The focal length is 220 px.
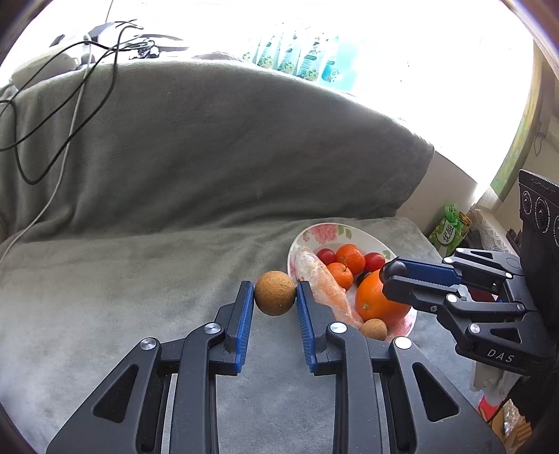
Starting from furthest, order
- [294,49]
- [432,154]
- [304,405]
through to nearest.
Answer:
1. [294,49]
2. [432,154]
3. [304,405]

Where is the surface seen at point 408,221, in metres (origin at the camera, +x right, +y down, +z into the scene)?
(0.313, -0.025, 0.437)

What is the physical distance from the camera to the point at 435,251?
0.378 metres

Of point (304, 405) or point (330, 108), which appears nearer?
point (304, 405)

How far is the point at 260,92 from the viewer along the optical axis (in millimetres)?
195

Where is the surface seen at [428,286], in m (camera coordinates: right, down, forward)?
(0.098, 0.035, 0.109)

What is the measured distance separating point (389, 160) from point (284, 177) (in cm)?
20.7

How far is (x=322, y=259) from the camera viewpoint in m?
0.247

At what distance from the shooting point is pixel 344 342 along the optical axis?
0.070m

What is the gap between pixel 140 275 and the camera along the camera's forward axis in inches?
7.30

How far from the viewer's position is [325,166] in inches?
11.77

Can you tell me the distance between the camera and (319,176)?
0.310 m

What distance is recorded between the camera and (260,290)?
0.117 meters

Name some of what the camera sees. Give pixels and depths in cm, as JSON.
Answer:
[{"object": "round brown fruit", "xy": [274, 292], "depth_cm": 11.5}, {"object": "couch seat", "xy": [122, 279], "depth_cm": 17.4}, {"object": "floral bowl", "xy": [335, 233], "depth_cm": 28.7}]

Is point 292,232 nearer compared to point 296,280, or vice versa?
point 296,280

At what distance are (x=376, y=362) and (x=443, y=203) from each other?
0.784 meters

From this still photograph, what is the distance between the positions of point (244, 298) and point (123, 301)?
14.6 centimetres

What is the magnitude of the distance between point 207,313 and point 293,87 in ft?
0.832
